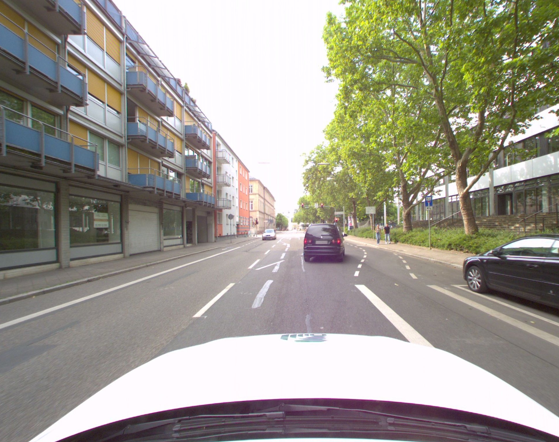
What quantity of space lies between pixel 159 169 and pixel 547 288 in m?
20.5

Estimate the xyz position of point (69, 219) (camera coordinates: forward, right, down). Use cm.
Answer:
(1213, -847, -7)

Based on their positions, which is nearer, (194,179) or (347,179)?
(194,179)

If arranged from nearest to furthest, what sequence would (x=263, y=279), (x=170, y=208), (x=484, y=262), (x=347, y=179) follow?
(x=484, y=262) < (x=263, y=279) < (x=170, y=208) < (x=347, y=179)

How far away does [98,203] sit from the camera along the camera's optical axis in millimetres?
15855

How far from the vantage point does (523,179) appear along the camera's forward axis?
2467 cm

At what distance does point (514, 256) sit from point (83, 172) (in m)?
13.4

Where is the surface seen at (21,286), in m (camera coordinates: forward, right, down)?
(8.51, -7.26, 1.83)

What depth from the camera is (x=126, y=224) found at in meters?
15.9

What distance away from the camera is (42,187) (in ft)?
36.3

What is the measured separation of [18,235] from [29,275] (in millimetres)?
7959

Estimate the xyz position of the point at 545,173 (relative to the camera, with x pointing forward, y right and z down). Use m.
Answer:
(22.35, 22.52, -3.95)

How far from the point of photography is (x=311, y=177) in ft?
127

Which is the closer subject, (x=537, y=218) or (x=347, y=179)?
(x=537, y=218)

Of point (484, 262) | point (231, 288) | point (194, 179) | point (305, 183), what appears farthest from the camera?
point (305, 183)

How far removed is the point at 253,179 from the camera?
71.8 meters

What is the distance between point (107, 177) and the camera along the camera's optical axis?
14.6 metres

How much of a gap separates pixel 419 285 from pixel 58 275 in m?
11.7

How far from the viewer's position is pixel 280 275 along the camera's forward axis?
363 inches

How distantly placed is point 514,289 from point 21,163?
44.3 ft

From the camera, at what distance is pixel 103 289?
814cm

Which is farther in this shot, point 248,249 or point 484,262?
point 248,249

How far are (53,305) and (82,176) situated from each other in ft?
21.0
